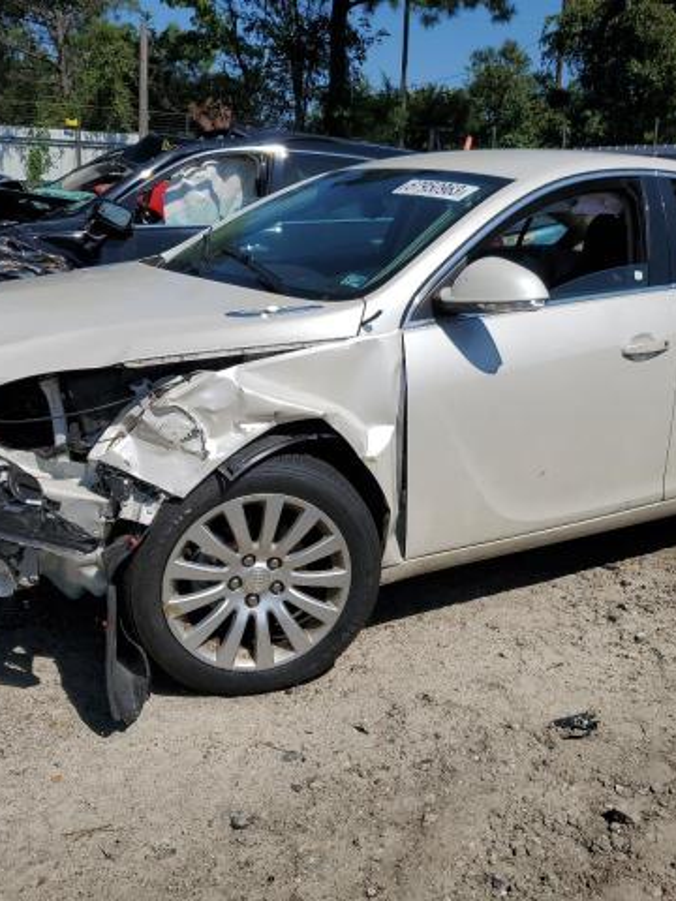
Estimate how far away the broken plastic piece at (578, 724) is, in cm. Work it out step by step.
Edges: (554, 729), (599, 718)
True size: about 14.7 cm
Size in pixels = sqrt((599 - 554)^2 + (729 - 718)^2) = 46 px
Focal length: about 1070 px
Depth = focal length * true size / size in pixels = 1070 * 14.7 / 46 = 341.9 cm
